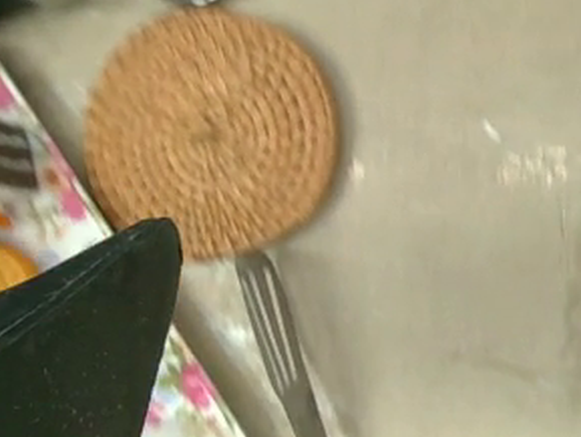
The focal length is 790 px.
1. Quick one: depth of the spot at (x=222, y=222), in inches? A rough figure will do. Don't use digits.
thirteen inches
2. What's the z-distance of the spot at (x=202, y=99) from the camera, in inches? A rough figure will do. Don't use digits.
thirteen inches
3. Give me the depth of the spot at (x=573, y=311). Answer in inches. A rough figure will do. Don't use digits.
eleven inches
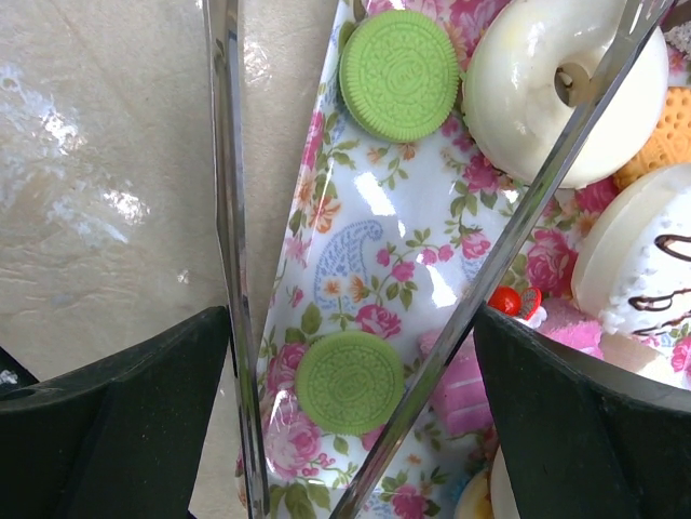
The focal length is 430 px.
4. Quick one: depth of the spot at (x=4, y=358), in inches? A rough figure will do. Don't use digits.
six inches
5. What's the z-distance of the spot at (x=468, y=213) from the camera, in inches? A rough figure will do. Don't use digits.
seven inches
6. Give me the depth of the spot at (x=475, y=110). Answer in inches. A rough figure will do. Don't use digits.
six inches
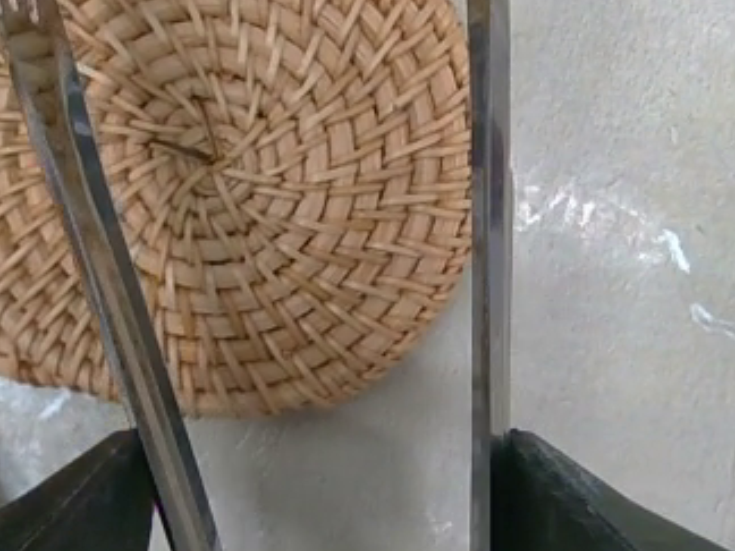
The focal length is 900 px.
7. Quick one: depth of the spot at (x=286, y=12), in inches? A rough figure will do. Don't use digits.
six inches
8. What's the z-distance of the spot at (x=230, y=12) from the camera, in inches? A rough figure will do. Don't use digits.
six inches
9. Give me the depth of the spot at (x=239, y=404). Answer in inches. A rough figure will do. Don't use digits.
six inches
